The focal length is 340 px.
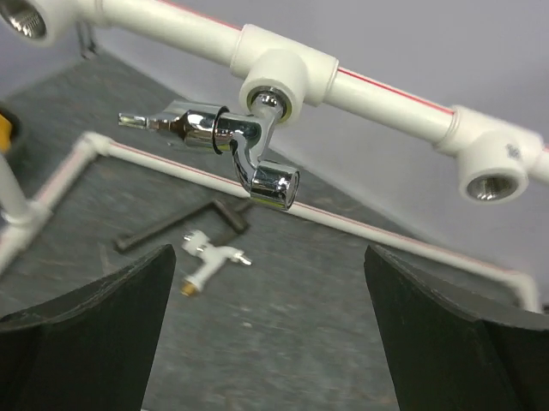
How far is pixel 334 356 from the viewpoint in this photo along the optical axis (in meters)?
0.50

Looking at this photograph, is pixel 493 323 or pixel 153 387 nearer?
pixel 493 323

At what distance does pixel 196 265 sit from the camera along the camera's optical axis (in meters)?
0.53

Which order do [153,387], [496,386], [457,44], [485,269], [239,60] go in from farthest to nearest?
[485,269] > [457,44] > [153,387] > [239,60] > [496,386]

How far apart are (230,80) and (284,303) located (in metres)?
0.46

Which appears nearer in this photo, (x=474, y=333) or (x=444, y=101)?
(x=474, y=333)

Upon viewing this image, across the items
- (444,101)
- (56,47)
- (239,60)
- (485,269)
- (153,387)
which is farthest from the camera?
(56,47)

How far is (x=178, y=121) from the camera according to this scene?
0.18 meters

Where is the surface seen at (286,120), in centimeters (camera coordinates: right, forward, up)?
(0.8, 20.0, 5.2)

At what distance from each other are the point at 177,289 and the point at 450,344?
46.9 centimetres

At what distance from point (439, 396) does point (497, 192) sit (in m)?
0.18

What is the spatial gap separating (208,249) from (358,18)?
1.399ft

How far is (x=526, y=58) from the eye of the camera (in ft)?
1.48

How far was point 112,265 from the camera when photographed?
1.620 feet

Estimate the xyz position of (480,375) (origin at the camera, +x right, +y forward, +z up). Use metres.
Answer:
(0.042, 0.067, -0.034)

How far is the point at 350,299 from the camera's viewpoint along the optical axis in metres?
0.57

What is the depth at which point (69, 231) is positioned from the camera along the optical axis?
506 mm

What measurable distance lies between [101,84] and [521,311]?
80.7 cm

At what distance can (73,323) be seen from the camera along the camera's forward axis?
0.244 feet

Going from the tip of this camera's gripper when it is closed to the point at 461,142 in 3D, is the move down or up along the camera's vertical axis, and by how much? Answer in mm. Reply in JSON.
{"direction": "up", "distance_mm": 63}

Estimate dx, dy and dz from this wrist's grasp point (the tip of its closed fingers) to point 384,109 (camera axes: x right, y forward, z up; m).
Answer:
(0.075, 0.070, 0.085)

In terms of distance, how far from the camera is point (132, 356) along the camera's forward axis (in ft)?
0.34

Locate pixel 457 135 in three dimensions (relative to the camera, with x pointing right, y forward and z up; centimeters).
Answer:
(12.2, 21.9, 4.7)

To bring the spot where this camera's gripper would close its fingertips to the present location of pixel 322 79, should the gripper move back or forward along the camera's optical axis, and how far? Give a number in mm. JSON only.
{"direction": "forward", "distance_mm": 62}

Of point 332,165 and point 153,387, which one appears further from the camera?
point 332,165

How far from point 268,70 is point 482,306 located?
6.31 inches

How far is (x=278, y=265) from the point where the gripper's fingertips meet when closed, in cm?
42.8
